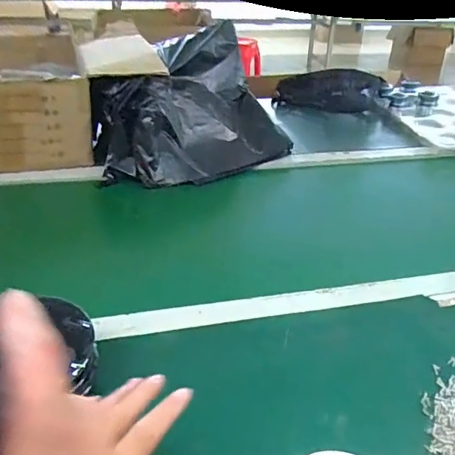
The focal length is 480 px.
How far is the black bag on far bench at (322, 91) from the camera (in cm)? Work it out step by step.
Edge pixels: (276, 86), (386, 86)
True size ≈ 32.4 cm
Apparent size = 386 - 276 = 110 px
Depth = focal length * true size / apparent size = 480 * 32.4 / 110 = 141.4 cm
